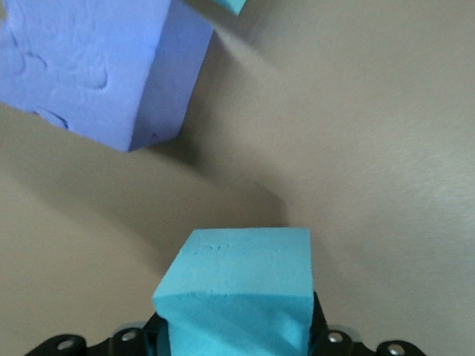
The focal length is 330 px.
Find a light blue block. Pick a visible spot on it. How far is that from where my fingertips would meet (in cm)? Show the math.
Where the fingertips would meet: at (243, 317), depth ≈ 16.4 cm
Light blue block: at (234, 299), depth ≈ 11.9 cm
Forward = object depth − fingertip depth = 11.9 − 16.4 = -4.5 cm
Right of the fingertips ≈ -0.1 cm
Down from the fingertips ≈ -2.4 cm
Straight-line distance = √(forward² + right² + down²) = √((-4.5)² + (-0.1)² + (-2.4)²) = 5.1 cm
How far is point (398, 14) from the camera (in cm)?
15.7
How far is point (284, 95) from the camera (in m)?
0.17
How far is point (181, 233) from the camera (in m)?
0.20
